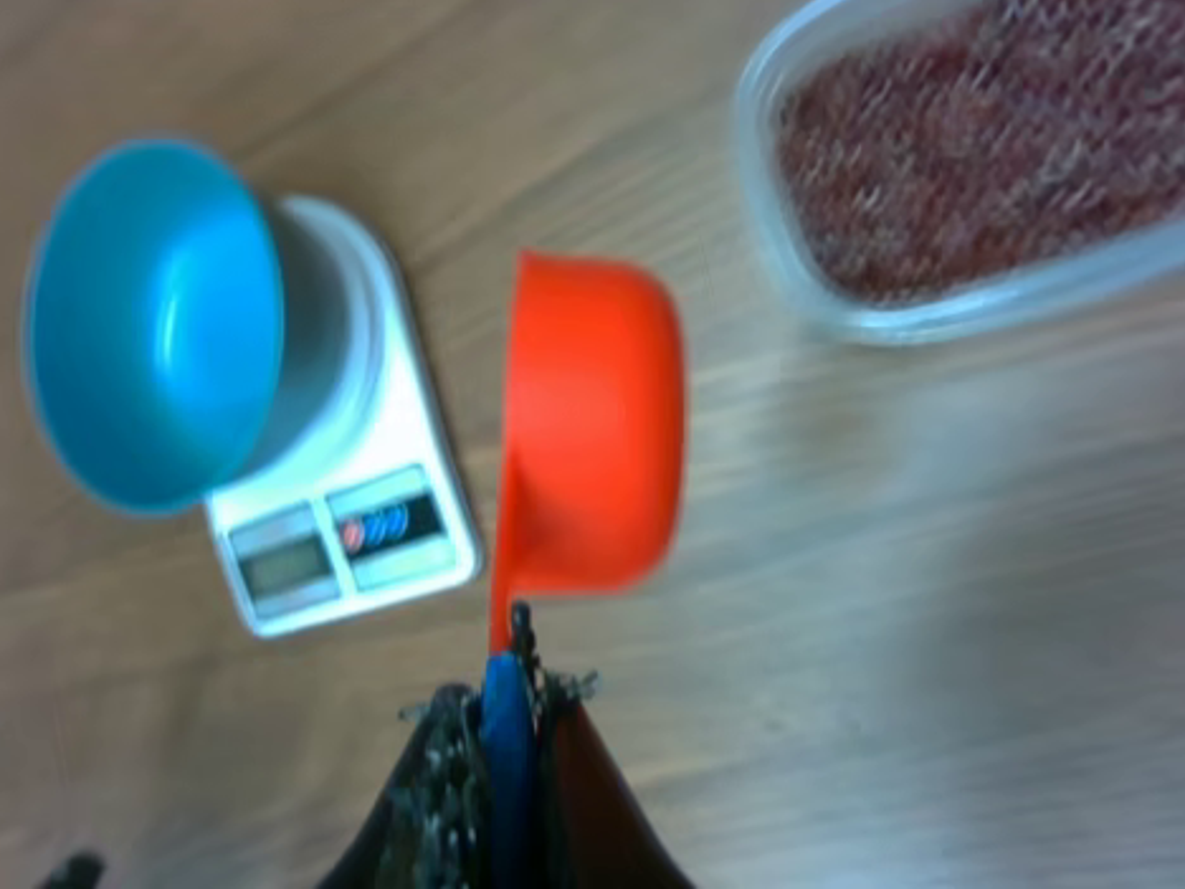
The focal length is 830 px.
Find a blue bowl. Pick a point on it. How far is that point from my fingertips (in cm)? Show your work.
Where the fingertips would meet: at (528, 732), depth ≈ 9.5 cm
Blue bowl: at (158, 282), depth ≈ 43.3 cm
Ahead = object depth − fingertip depth = 43.3 − 9.5 = 33.8 cm
Right of the fingertips ≈ -19.6 cm
Down from the fingertips ≈ -11.3 cm
Straight-line distance = √(ahead² + right² + down²) = √(33.8² + (-19.6)² + (-11.3)²) = 40.7 cm
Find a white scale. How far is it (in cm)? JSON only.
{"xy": [343, 525], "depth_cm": 42.0}
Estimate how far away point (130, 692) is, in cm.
52.4
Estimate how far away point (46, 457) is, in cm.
56.2
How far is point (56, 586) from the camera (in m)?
0.557
